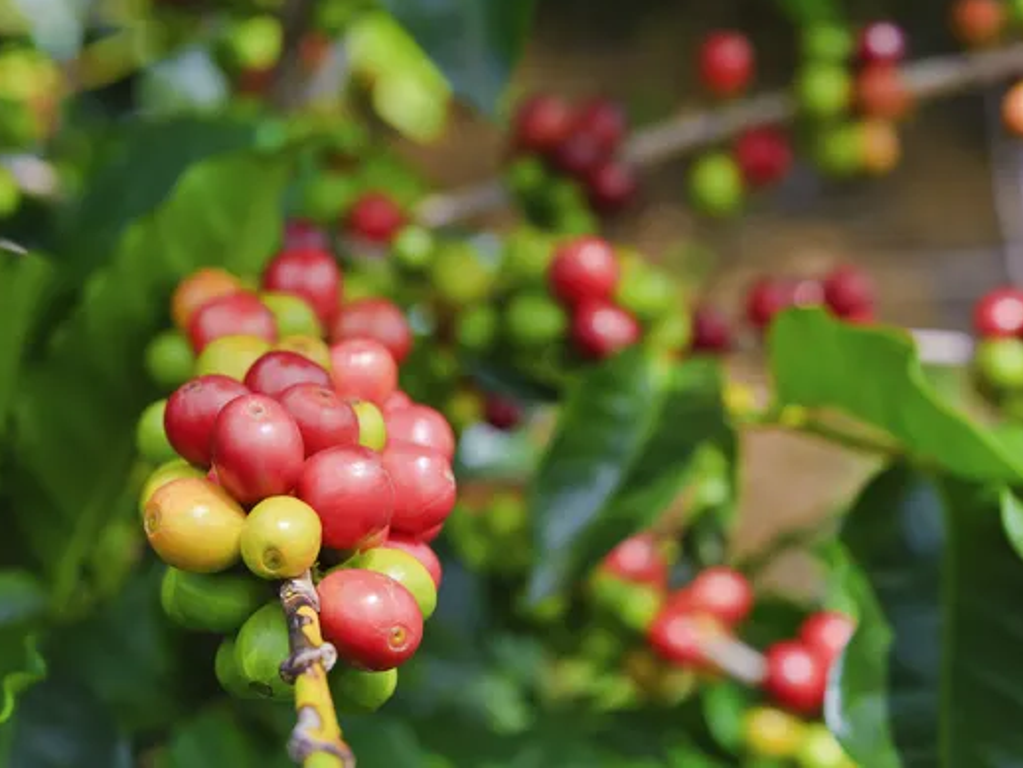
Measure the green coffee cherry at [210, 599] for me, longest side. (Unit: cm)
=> 1.4 cm
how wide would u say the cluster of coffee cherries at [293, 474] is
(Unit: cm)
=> 4.1 cm
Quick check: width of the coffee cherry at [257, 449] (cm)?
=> 1.3 cm
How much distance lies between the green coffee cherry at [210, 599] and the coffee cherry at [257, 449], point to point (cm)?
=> 2.1 cm
